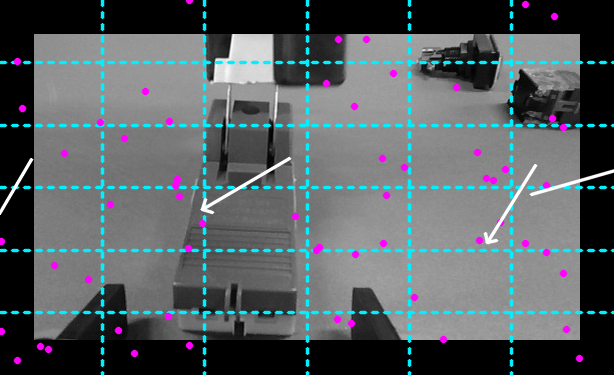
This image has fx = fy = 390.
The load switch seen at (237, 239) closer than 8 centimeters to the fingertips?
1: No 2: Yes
2
